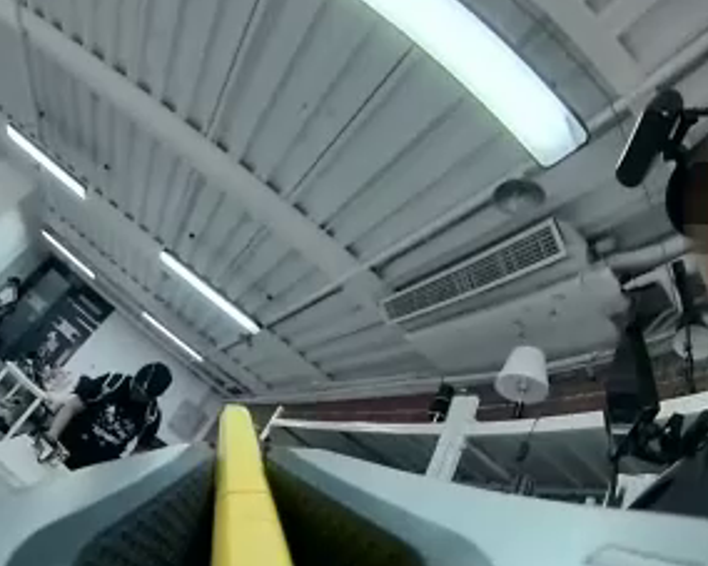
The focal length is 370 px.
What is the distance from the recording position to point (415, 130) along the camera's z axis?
178.6 centimetres

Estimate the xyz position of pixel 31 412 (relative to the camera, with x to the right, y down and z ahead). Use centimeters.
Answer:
(-329.4, 149.2, 293.1)

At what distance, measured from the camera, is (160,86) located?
2.091 m

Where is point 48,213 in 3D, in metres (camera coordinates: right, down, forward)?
(-4.415, -1.016, 4.255)

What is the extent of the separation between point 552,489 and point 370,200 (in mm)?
1739

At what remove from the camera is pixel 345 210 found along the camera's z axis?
2.381m

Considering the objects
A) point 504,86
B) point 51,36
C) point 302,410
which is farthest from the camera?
point 302,410

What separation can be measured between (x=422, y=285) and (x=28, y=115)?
14.620 feet

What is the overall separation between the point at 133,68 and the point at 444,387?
2767 mm

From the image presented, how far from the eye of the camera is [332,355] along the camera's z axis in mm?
4069

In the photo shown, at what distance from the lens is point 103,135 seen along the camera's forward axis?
2.756m

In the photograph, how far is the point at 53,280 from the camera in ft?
14.634

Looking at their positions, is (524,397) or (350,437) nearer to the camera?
(524,397)

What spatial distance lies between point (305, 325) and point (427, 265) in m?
1.729

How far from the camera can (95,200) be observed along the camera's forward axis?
3.624 meters

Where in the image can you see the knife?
(243, 542)

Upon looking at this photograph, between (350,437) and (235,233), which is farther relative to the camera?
(235,233)

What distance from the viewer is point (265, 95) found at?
75.54 inches
